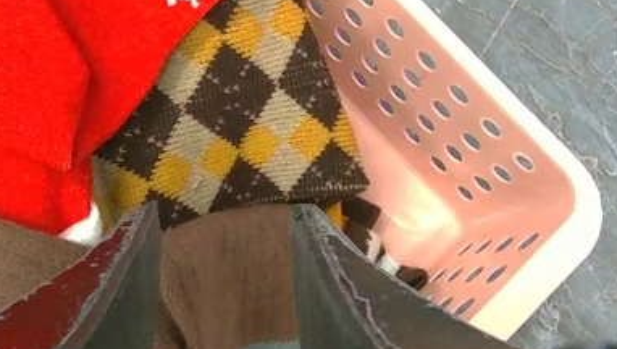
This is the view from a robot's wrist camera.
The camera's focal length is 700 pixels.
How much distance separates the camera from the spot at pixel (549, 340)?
About 29.4 centimeters

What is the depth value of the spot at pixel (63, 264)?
About 17.6 centimeters

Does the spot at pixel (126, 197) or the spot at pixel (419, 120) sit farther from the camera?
The spot at pixel (419, 120)

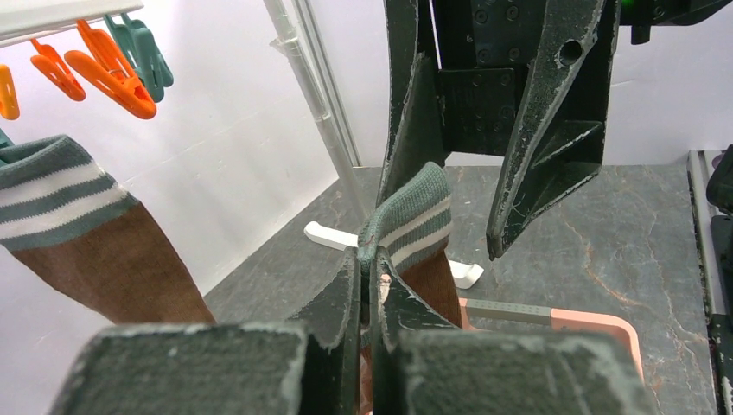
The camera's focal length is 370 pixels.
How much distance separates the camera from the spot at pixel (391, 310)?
About 8.3 centimeters

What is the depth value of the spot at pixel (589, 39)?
About 13.4 centimeters

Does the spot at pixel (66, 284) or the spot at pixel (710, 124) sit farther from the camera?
The spot at pixel (710, 124)

